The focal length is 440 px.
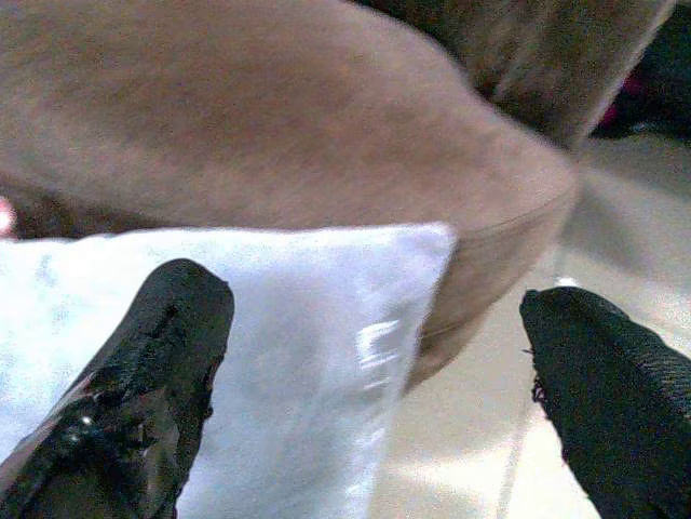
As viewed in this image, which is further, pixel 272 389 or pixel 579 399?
pixel 272 389

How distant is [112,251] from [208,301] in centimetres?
12.3

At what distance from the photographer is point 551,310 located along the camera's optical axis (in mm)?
92

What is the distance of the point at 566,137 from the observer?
38.2 centimetres

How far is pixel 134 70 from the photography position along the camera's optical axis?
29.3cm

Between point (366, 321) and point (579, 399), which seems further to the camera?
point (366, 321)

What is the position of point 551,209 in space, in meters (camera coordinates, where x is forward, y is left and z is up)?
(0.333, -0.157, 0.035)

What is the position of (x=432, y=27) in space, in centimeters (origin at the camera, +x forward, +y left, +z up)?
(52.0, -10.4, 27.1)

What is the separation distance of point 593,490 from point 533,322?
3.5cm

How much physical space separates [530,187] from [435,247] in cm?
14.8

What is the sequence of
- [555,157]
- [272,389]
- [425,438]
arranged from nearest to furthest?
[272,389], [555,157], [425,438]

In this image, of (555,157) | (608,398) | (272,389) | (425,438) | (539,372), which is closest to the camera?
(608,398)

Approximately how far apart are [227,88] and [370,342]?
0.200 m

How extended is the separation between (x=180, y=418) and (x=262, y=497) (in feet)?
0.458

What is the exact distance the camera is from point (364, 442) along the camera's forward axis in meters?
0.206

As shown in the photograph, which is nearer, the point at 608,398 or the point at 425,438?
the point at 608,398

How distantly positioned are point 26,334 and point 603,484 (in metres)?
0.191

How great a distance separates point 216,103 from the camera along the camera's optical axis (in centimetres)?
28.3

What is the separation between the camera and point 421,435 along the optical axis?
553 millimetres

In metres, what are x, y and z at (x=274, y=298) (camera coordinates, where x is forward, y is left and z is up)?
(0.187, 0.030, -0.018)

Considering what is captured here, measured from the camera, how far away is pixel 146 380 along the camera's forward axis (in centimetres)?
6.2

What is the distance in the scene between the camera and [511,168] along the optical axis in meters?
0.323

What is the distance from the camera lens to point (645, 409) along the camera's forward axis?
0.064 m
